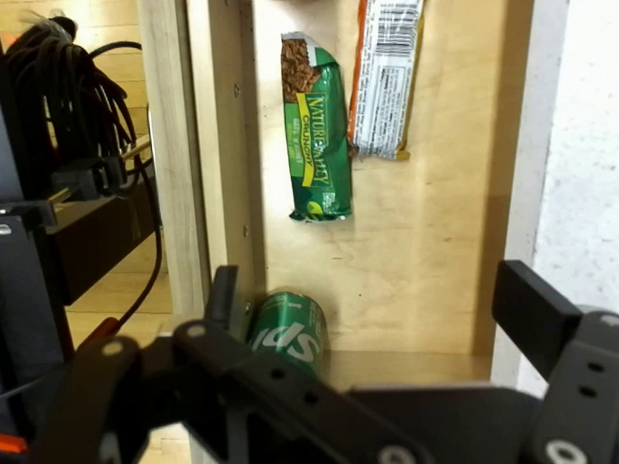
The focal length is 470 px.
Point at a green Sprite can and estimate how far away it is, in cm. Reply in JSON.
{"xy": [290, 330], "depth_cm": 33.8}
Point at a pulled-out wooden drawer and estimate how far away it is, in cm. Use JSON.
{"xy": [410, 259], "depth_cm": 37.9}
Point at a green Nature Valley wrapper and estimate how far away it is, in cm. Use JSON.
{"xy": [316, 137], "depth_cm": 32.3}
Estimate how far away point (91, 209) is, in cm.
54.7
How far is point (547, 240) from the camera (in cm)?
20.7
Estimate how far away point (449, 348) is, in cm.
40.0
